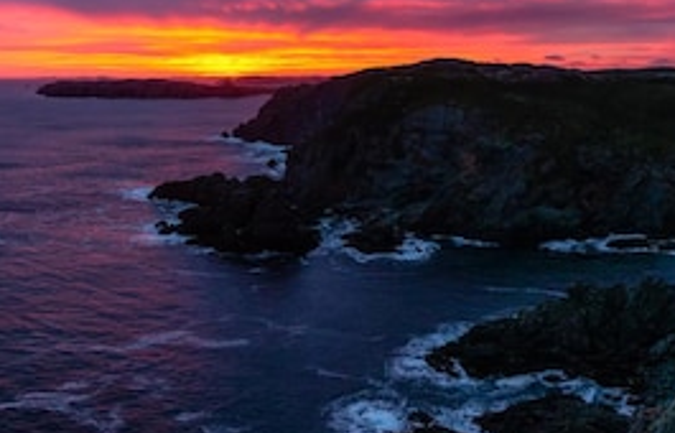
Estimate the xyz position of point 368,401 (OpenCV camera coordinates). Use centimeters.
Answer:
(191, 1160, 5997)

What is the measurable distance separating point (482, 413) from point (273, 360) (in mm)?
16998

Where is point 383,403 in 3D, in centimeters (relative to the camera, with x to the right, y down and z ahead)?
(285, 1168, 5959)

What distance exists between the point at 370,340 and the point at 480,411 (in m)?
16.1

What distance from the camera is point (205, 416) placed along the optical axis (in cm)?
5770

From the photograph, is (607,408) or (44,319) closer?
(607,408)

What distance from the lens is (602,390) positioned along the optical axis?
201ft

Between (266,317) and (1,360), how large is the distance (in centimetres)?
2204

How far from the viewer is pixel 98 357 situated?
6794cm

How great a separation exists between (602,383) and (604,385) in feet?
1.27

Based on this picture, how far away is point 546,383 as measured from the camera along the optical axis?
63.2m

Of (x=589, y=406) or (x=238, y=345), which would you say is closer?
(x=589, y=406)

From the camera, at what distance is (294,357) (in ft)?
226

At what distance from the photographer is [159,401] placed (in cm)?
5993

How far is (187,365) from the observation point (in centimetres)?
6675

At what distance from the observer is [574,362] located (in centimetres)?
6595

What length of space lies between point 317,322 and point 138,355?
1585 centimetres

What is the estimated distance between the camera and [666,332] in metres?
68.3

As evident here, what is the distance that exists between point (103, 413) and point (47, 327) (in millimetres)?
19133

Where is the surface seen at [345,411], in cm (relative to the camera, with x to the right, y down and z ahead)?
(44, 1190, 5828)
